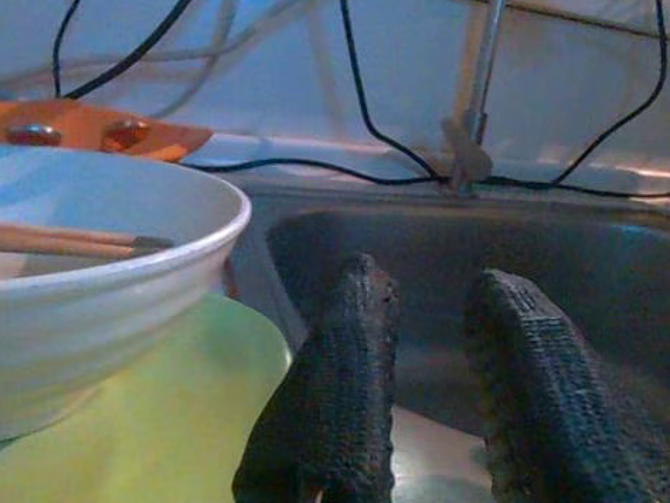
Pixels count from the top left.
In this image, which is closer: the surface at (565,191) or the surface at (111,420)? surface at (111,420)
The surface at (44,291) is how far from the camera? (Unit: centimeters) 12.3
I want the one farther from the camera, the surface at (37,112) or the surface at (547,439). surface at (37,112)
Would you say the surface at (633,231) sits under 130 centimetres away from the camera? yep
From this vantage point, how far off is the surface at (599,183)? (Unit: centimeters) 71.2
